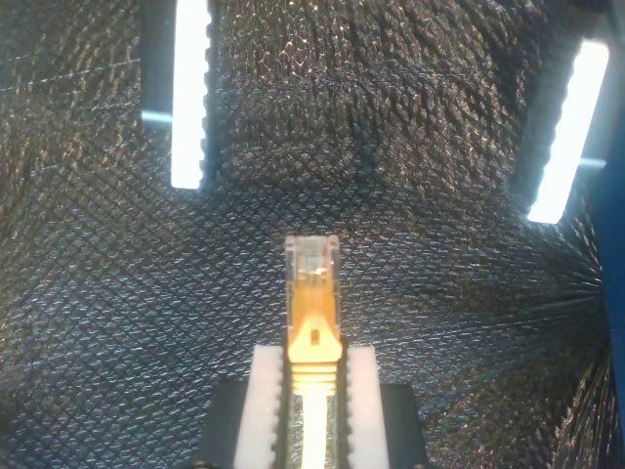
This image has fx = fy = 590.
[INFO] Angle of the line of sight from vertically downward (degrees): 6
